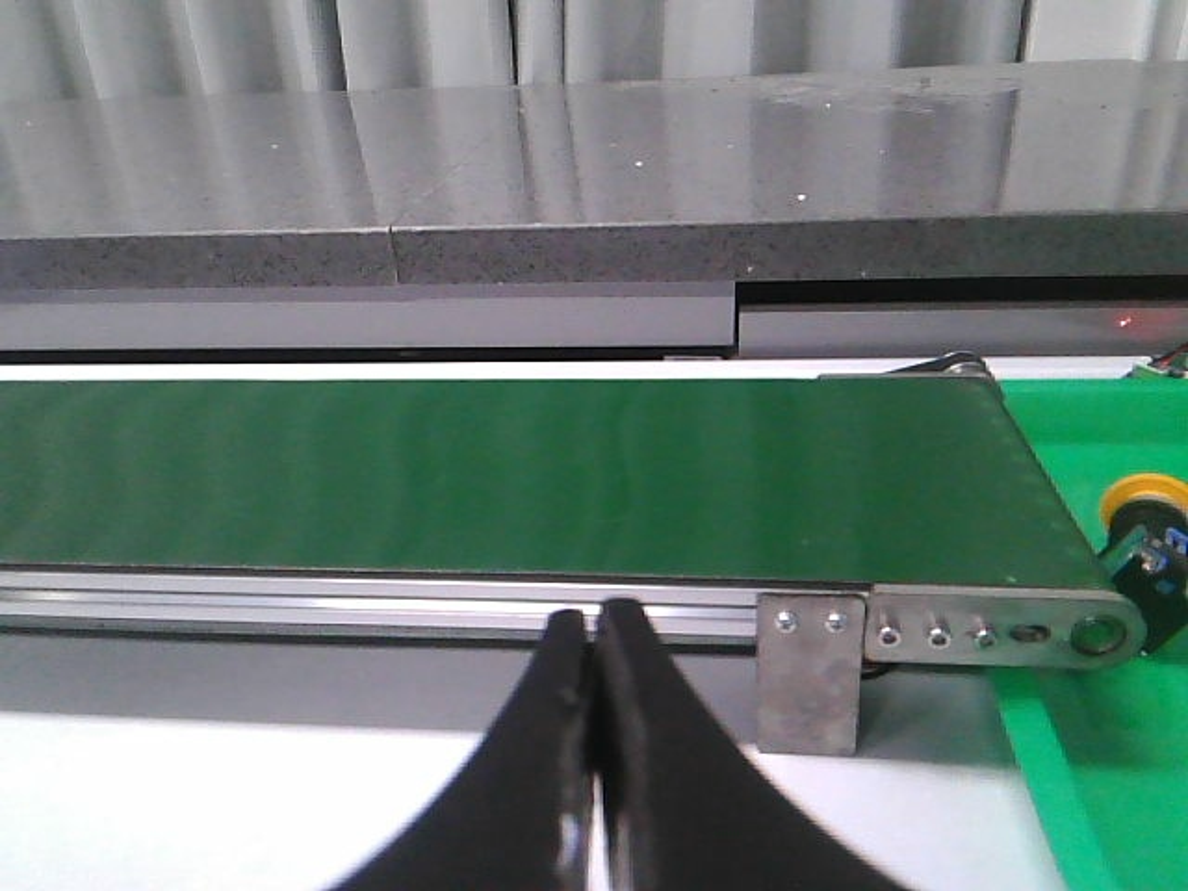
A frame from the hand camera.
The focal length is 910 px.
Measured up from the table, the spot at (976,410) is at 2.7 inches.
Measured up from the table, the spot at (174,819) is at 0.0 inches.
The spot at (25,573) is 2.7 inches above the table.
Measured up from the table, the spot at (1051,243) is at 2.8 inches.
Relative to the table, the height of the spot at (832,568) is 2.7 inches.
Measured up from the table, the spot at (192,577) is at 2.7 inches.
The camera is 10.0 inches above the table.
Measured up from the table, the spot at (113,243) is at 3.7 inches.
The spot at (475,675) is 0.0 inches above the table.
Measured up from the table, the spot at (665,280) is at 2.3 inches.
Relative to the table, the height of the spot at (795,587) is 2.7 inches.
